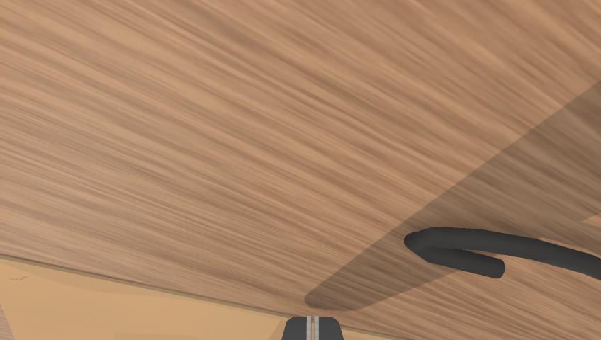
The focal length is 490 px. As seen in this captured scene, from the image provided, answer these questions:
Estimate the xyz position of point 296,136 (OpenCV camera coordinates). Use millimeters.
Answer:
(-1, -5, 73)

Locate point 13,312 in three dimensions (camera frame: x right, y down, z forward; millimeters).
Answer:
(-81, 40, 138)

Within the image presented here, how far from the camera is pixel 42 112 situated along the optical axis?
0.074 meters

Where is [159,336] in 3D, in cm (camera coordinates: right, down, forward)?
(-4.1, 4.9, 14.3)

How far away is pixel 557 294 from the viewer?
0.105m

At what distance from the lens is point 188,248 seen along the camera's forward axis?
102 mm

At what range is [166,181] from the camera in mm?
85

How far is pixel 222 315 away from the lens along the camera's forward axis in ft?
0.416

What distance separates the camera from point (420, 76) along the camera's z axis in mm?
62

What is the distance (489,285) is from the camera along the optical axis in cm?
10.4

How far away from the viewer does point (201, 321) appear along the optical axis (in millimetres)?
131

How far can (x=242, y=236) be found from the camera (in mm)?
97
